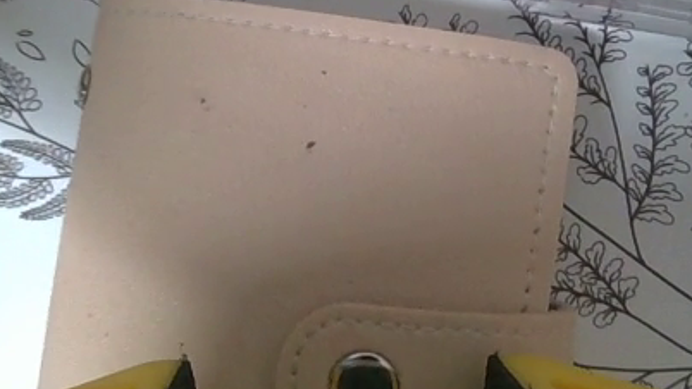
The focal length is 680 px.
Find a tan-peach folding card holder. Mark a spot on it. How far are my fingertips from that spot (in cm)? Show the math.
Where the fingertips would meet: pixel (342, 388), depth ≈ 9.3 cm
Tan-peach folding card holder: pixel (315, 200), depth ≈ 9.9 cm
Ahead = object depth − fingertip depth = 9.9 − 9.3 = 0.6 cm
Right of the fingertips ≈ -0.4 cm
Down from the fingertips ≈ -2.6 cm
Total distance = √(ahead² + right² + down²) = √(0.6² + (-0.4)² + (-2.6)²) = 2.7 cm
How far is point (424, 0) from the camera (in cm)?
11.7
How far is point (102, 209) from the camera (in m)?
0.103
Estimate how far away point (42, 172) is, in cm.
12.3
